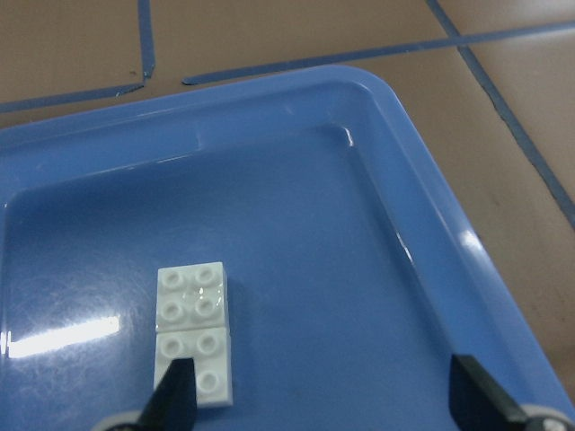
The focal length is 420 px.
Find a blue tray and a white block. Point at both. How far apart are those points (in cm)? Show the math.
Blue tray: pixel (298, 179), depth ~ 26.2 cm
White block: pixel (192, 291), depth ~ 20.4 cm
Difference in the image plane ~ 8.0 cm
Depth difference = 26.2 - 20.4 = 5.8 cm
Total distance = sqrt(difference in the image plane**2 + depth difference**2) = sqrt(8.0**2 + 5.8**2) = 9.9 cm
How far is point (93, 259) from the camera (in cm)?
23.4
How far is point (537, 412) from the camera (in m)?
0.164
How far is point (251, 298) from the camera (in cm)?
22.3
